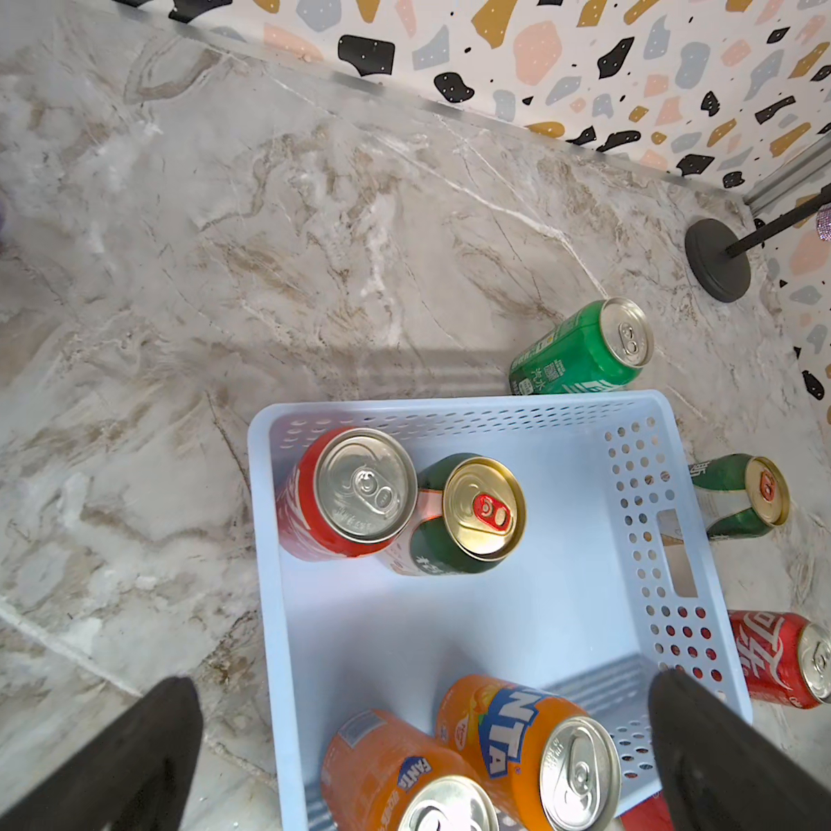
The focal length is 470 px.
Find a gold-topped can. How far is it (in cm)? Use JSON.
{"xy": [469, 517], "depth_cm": 25.2}
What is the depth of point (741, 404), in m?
0.582
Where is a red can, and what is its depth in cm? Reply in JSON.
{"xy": [788, 647], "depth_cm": 34.7}
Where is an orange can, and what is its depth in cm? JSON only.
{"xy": [396, 783], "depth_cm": 21.6}
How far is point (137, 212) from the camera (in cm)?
33.0
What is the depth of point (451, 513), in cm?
24.9
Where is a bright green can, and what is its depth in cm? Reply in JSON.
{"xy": [594, 353], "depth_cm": 34.0}
